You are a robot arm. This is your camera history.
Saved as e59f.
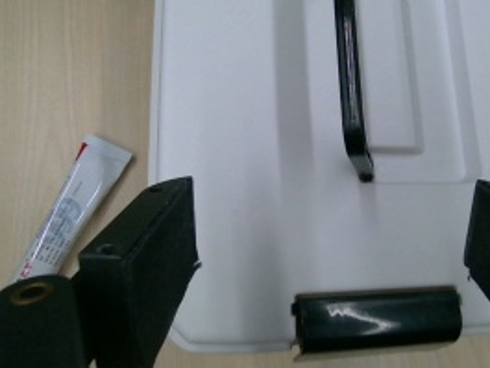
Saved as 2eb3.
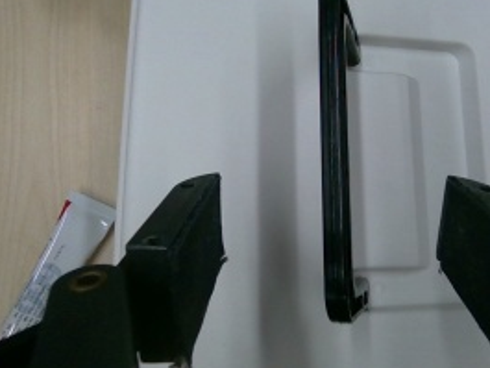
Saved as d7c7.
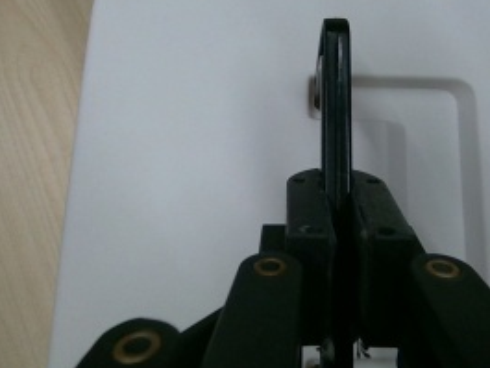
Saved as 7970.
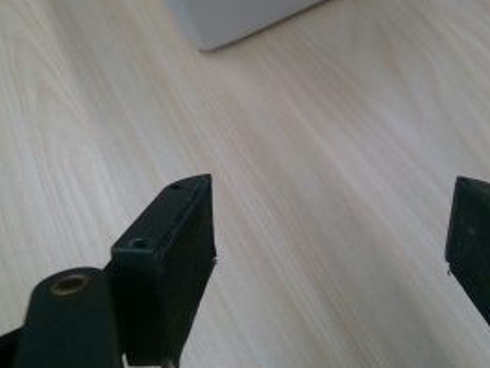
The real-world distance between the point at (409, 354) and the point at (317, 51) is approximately 7 inches.
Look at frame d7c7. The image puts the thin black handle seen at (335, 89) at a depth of 4 inches.
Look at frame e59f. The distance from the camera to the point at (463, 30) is 7 inches.
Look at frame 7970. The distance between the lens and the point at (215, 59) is 9 inches.
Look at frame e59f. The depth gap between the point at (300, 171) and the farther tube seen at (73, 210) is 5 inches.
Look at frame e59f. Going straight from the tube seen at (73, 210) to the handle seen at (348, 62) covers 9 inches.
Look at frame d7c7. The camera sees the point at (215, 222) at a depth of 5 inches.
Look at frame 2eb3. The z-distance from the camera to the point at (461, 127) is 6 inches.
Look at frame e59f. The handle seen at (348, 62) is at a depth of 5 inches.
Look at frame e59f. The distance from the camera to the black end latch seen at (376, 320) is 6 inches.
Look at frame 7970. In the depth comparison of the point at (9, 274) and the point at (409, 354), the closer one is the point at (409, 354).
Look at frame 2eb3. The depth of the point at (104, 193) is 12 inches.
